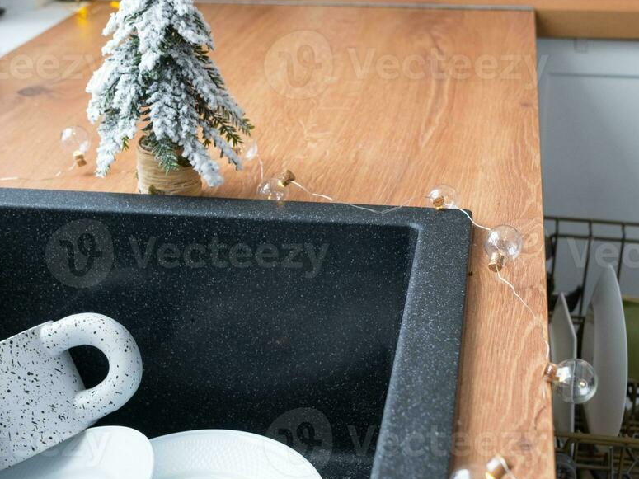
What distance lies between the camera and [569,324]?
1006mm

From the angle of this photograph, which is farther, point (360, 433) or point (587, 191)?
point (587, 191)

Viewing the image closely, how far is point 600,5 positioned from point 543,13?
0.09 metres

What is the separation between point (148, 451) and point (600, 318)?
0.48 meters

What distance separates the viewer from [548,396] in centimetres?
63

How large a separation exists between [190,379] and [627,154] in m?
1.01

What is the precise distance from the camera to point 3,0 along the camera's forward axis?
1694 millimetres

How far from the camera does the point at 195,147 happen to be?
845 millimetres

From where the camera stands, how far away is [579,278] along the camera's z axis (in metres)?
1.76

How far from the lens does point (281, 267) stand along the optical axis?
86 cm

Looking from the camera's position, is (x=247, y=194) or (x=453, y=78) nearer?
(x=247, y=194)

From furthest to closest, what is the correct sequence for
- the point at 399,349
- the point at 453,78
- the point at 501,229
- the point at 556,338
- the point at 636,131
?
the point at 636,131 > the point at 453,78 > the point at 556,338 > the point at 501,229 > the point at 399,349

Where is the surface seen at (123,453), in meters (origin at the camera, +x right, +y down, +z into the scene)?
(-0.15, 0.16, 0.78)

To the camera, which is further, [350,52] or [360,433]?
[350,52]

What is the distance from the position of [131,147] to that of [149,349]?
8.8 inches

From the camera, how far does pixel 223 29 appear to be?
157 centimetres

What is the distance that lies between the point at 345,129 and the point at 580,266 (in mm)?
727

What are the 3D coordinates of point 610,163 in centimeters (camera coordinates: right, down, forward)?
(48, -13, 168)

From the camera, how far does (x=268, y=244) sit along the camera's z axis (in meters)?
0.85

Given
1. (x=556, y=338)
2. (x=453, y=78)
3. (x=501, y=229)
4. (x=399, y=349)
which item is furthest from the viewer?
(x=453, y=78)

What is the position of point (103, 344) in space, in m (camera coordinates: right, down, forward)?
(-0.17, 0.08, 0.79)

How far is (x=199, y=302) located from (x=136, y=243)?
7 centimetres

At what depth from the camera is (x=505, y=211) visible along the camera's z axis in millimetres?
886
